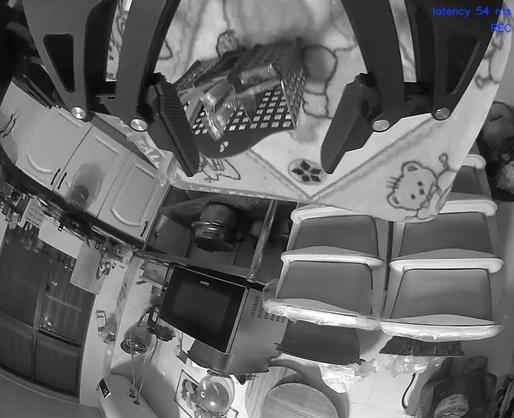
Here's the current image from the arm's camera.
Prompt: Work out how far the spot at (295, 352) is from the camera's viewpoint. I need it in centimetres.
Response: around 54.1 centimeters

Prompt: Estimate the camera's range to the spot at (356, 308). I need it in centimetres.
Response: around 50.0 centimeters

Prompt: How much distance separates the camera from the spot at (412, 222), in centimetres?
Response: around 54.7 centimeters

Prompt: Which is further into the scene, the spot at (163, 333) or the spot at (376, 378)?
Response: the spot at (163, 333)

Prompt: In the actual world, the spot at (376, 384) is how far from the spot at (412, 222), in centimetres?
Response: around 61.2 centimeters

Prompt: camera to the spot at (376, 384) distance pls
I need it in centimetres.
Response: around 55.8 centimeters

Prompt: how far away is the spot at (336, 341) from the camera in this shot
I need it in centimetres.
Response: around 53.6 centimeters

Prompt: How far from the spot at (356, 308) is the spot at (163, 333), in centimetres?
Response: around 102.6 centimeters

